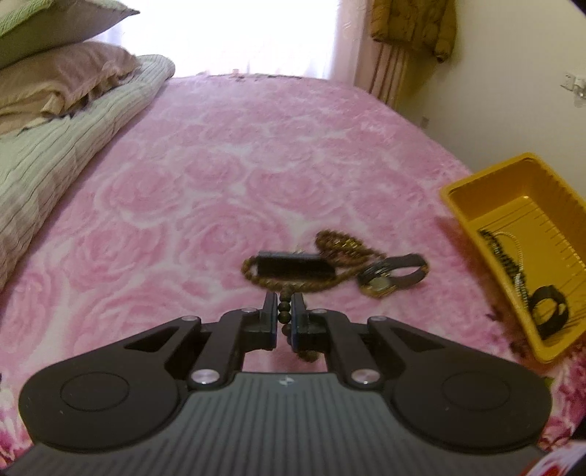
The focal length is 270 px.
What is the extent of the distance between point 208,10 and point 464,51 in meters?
1.715

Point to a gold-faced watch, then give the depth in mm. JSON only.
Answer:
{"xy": [379, 283], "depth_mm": 256}

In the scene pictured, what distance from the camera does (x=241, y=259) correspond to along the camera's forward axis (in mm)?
271

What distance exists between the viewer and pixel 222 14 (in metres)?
1.318

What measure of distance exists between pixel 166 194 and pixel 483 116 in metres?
1.766

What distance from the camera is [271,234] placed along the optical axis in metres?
0.306

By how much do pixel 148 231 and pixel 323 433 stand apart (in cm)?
29.6

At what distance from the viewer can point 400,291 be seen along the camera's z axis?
25.9 cm

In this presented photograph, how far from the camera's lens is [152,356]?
6.4 cm

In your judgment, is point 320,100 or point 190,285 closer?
point 190,285

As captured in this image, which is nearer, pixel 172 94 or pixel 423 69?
pixel 172 94

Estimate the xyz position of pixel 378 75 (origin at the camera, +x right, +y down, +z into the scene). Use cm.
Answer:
(69.0, -116.8, 171.5)

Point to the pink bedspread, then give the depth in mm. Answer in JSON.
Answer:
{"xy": [227, 183], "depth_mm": 383}

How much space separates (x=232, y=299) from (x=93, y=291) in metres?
0.138

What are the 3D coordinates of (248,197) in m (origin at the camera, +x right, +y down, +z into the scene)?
(-0.050, -0.045, 0.359)

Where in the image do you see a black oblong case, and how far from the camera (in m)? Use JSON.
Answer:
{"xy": [293, 266], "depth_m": 0.253}

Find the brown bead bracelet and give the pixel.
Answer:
(284,313)

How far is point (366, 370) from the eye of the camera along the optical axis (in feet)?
0.202

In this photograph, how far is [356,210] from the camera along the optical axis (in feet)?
1.197

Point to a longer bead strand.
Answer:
(342, 242)

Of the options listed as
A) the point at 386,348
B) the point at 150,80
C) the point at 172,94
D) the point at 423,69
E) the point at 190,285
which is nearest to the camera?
the point at 386,348

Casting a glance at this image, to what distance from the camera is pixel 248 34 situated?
57.23 inches
